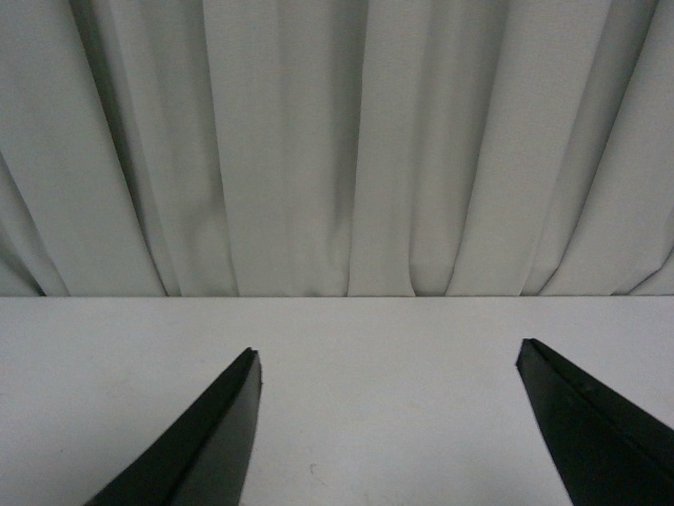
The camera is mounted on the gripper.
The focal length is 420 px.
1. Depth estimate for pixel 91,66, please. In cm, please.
42.2 centimeters.
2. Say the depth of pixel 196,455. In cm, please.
7.1 centimeters.
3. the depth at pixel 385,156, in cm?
44.2 centimeters.
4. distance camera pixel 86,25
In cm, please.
40.1 centimeters.
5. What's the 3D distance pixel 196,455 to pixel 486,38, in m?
0.441 meters.
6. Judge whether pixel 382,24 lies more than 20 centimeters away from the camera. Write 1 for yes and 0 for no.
1
